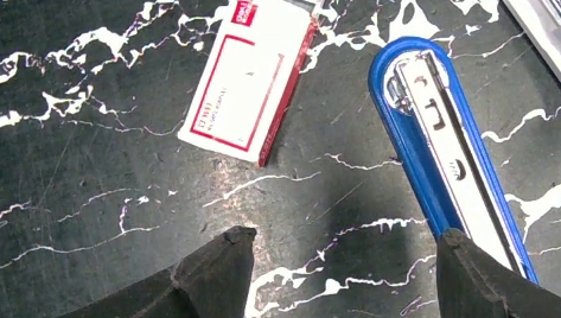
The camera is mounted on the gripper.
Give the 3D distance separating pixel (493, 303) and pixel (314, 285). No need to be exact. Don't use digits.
Six inches
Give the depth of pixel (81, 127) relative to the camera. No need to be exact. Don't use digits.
Ten inches
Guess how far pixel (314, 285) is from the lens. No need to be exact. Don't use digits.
Nine inches
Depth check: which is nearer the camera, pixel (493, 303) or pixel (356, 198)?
Pixel (493, 303)
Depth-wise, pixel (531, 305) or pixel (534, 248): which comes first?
Pixel (531, 305)
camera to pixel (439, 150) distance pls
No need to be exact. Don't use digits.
Eight inches
